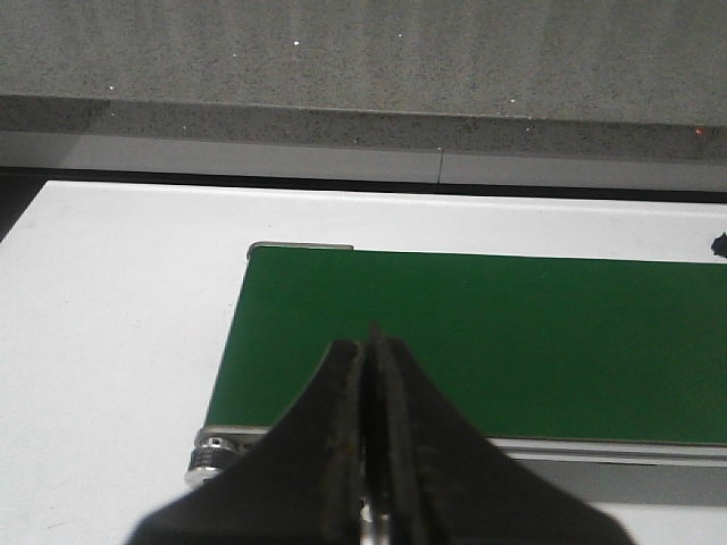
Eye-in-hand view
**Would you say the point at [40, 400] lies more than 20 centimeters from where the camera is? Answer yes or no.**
Yes.

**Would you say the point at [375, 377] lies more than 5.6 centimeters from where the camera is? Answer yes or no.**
Yes.

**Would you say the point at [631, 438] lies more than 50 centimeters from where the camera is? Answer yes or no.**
No.

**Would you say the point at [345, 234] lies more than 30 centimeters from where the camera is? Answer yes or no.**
Yes.

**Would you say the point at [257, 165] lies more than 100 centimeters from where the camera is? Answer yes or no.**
No.

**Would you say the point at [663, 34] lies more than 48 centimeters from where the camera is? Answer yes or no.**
Yes.

